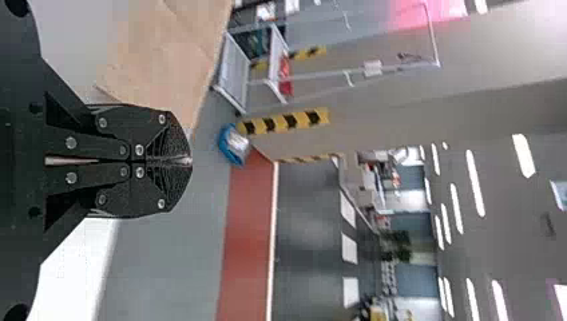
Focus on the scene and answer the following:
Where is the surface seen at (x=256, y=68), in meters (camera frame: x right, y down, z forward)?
(-0.291, -0.830, 2.662)

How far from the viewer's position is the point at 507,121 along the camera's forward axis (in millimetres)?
2170

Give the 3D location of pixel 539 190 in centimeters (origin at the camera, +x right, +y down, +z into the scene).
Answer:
(274.1, 34.1, 313.2)

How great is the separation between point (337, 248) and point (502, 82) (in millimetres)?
4641

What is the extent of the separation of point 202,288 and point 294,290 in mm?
1800

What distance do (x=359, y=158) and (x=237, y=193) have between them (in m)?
7.382

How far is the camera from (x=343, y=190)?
23.394 ft

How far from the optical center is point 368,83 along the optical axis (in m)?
2.189

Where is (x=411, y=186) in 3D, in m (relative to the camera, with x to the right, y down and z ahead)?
(5.423, 1.199, 12.727)

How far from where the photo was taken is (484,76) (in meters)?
1.880

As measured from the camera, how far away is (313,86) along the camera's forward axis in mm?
2371

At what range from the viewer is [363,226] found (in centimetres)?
966.6

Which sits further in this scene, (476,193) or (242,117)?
(476,193)

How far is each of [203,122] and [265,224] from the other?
125.0 centimetres

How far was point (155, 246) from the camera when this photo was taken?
155.5cm

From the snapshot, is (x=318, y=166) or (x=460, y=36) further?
(x=318, y=166)

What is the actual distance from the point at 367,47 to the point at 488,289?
555.5cm

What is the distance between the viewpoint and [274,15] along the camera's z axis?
362.1cm

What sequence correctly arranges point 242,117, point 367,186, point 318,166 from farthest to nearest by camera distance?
point 367,186, point 318,166, point 242,117

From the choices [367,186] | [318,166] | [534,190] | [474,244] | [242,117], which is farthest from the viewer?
[367,186]

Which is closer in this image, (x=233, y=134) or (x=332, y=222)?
(x=233, y=134)

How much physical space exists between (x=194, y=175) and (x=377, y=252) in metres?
13.228

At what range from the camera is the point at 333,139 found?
2578 mm
